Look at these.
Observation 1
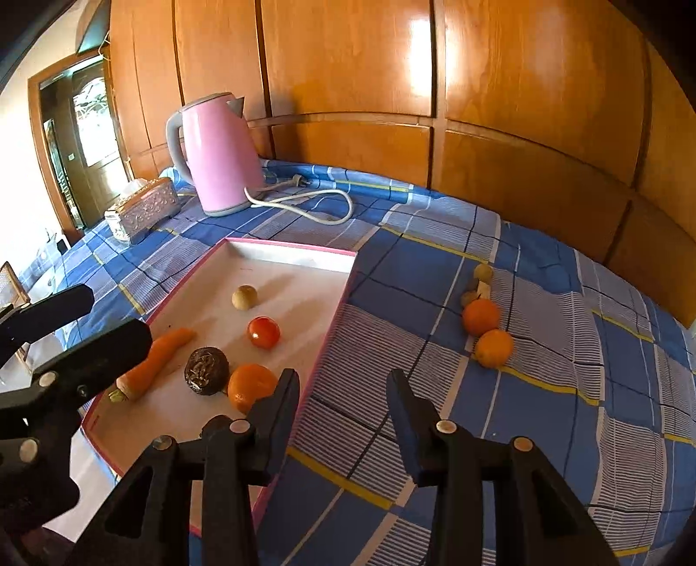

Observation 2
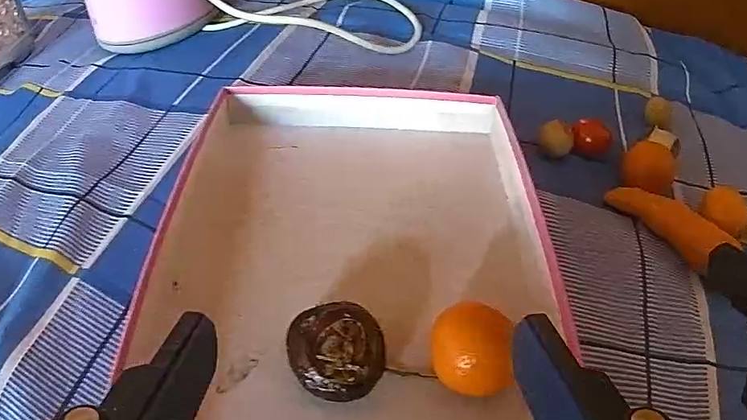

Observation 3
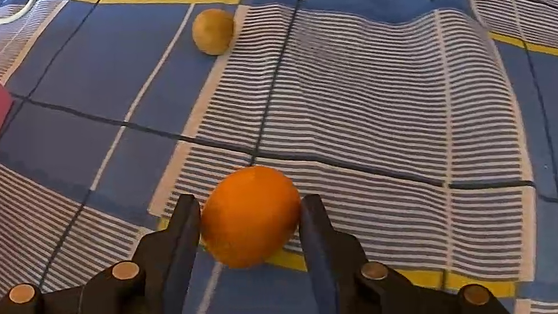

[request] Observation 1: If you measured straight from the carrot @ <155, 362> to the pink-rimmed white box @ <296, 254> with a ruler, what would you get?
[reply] Around 20.2cm
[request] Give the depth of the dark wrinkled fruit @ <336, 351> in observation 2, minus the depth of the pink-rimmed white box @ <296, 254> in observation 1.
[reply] -12.7cm
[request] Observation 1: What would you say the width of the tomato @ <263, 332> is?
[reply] Around 3.2cm
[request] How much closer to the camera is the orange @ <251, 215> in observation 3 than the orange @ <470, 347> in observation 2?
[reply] 6.8cm
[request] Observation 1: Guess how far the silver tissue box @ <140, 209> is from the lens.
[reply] Around 43.8cm
